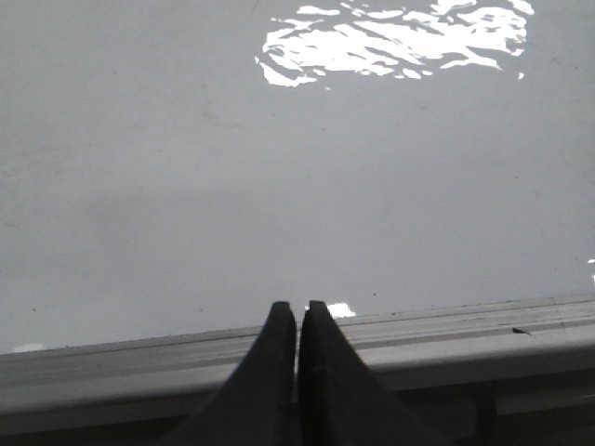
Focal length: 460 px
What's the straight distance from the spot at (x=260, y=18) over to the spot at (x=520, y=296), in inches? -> 5.8 in
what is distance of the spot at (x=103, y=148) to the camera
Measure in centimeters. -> 17.4 cm
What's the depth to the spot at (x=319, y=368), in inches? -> 3.2 in
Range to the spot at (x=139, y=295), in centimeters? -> 16.6 cm
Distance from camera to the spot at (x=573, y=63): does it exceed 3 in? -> yes
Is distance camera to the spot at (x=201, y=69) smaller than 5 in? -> no
